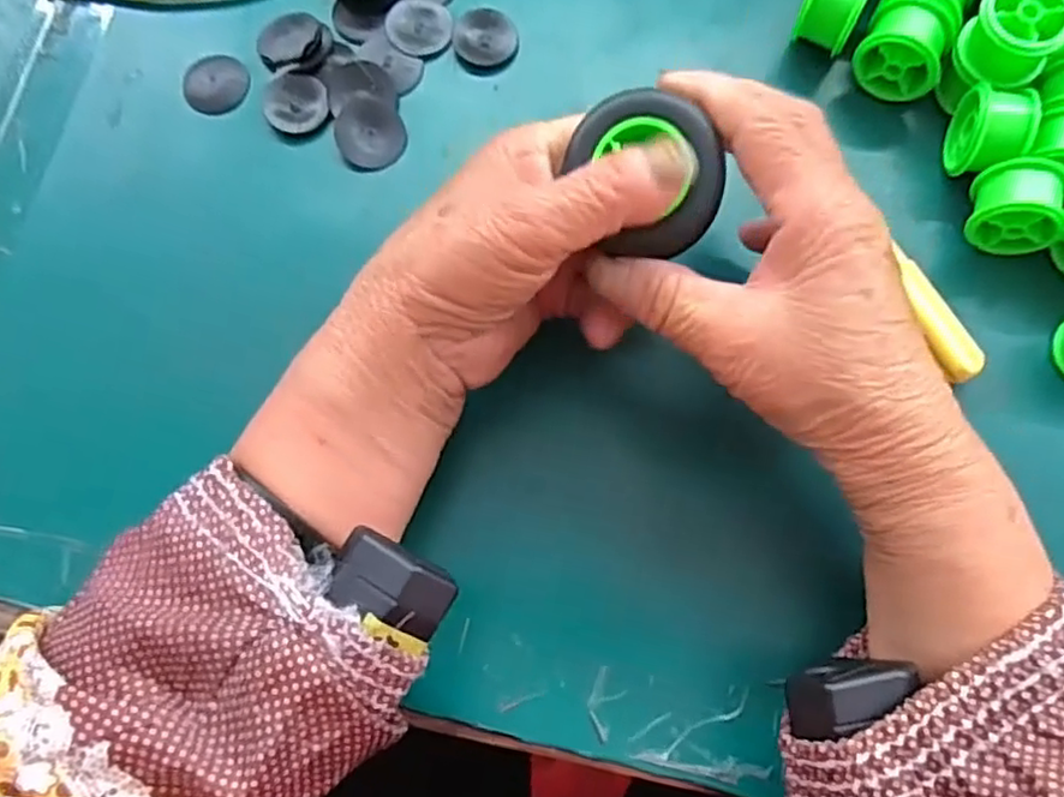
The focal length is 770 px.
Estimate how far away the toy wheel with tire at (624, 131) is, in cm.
24.0
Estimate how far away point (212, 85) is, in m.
0.323
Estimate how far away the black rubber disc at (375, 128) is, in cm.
31.9
